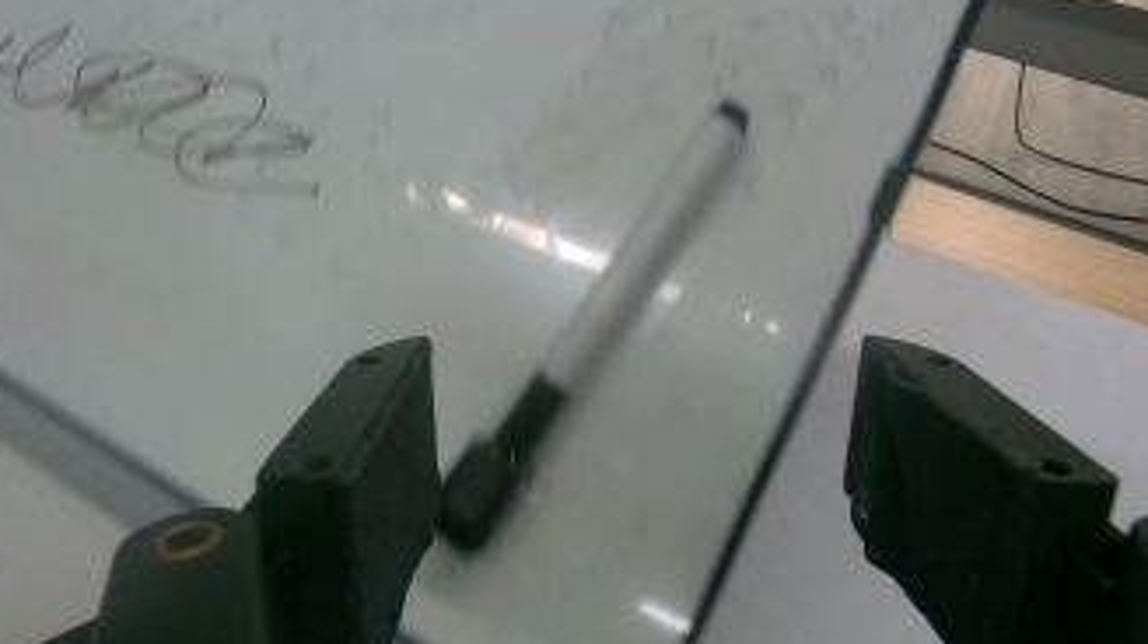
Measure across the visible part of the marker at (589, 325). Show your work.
True size ≈ 12.2 cm
Edges: (449, 537), (736, 106)
Size in the image = √((736 − 449)² + (537 − 106)²) = 518 px
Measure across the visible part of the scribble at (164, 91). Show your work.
True size ≈ 3.0 cm
Edges: (148, 151), (174, 57)
Size in the image = √((174 − 148)² + (151 − 57)²) = 98 px
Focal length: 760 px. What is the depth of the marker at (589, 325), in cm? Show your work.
Distance = focal length × true size / size in the image = 760 × 12.2 / 518 = 17.9 cm
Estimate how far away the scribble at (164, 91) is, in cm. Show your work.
Distance = focal length × true size / size in the image = 760 × 3.0 / 98 = 23.3 cm
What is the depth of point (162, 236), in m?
0.222
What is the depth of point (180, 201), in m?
0.222
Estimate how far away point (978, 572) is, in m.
0.076
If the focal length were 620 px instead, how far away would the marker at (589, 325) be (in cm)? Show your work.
Distance = focal length × true size / size in the image = 620 × 12.2 / 518 = 14.6 cm
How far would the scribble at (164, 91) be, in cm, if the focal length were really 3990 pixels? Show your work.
Distance = focal length × true size / size in the image = 3990 × 3.0 / 98 = 122.1 cm
